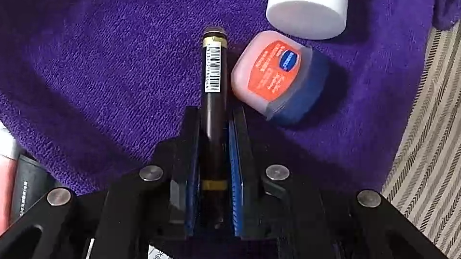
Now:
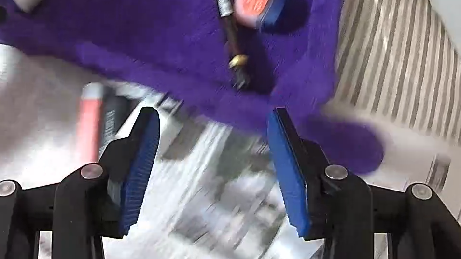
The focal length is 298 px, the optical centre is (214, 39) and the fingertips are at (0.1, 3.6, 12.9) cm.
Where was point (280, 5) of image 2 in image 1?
[316, 90]
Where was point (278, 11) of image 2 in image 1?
[309, 100]
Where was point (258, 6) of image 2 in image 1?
[275, 85]
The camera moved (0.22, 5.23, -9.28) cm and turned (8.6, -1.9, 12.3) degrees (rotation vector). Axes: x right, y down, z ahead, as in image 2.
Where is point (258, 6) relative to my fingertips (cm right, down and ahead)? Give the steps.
Same point in image 1: (275, 85)
Lens distortion: small
Corrected for the turn = (275, 85) rotated by (-8.6, 1.9, -12.3) degrees = (301, 116)
Disparity in y = 116 − 6 = 110 px
Pixels from centre = 116 − 39 = 77 px
Depth = (focal length × move down − pixels from centre × move ahead) / disparity = (298 × 5.23 − 77 × (-9.28)) / 110 = (1558.54 − (-714.56)) / 110 = 2273.1 / 110 = 20.7 cm
Right of the camera = (x − centre x) × depth / focal length = (258 − 214) × 20.7 / 298 = 3.1 cm
Down from the camera = (y − centre y) × depth / focal length = (6 − 39) × 20.7 / 298 = -2.3 cm
Offset = (right, down, depth) − fingertips = (3.1, -2.3, 20.7) − (0.1, 3.6, 12.9) = (3.0, -5.9, 7.8) cm
Would closing now pinch that exact spot? no
